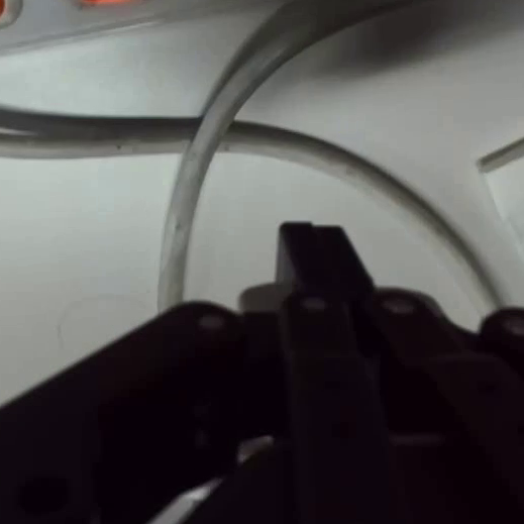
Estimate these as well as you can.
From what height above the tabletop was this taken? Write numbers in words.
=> Twenty-five centimetres.
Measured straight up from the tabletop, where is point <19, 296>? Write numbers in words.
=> Zero centimetres.
